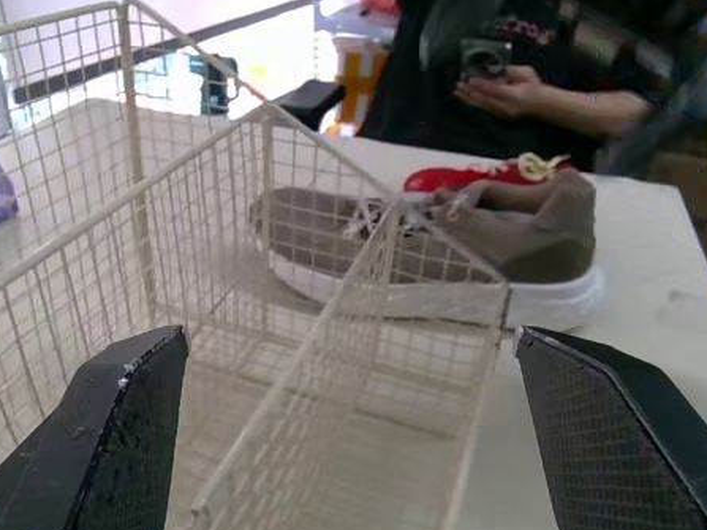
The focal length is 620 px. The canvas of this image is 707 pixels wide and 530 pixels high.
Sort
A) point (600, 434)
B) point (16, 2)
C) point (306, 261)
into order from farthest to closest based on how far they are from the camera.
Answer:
point (16, 2) → point (306, 261) → point (600, 434)

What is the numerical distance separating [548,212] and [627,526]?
414 mm

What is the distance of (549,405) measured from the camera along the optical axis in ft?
0.306

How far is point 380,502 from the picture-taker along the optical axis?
0.331 meters

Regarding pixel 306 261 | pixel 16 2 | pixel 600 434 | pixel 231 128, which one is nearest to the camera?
pixel 600 434

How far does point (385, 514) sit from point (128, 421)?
0.926 ft

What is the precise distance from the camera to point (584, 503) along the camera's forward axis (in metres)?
0.082

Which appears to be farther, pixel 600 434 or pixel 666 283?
pixel 666 283

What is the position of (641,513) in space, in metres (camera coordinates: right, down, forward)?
(0.031, 0.027, 0.069)

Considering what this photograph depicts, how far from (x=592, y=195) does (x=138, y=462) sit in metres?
0.458

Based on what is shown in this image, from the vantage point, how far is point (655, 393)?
0.074 meters

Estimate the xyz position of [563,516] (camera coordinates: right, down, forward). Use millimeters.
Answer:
(29, 35, 88)

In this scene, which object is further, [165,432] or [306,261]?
[306,261]

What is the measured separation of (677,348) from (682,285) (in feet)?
0.334

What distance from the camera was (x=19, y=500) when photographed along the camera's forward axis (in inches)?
2.20

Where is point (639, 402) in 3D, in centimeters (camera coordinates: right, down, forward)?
(3.2, 1.5, 7.2)

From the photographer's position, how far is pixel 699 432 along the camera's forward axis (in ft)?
0.227

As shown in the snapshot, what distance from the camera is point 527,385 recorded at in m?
0.103

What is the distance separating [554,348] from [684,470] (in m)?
0.029

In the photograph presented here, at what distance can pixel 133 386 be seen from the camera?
73 millimetres

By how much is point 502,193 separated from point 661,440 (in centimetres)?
45.1

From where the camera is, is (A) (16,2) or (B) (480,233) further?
(A) (16,2)

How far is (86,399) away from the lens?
6.8 cm
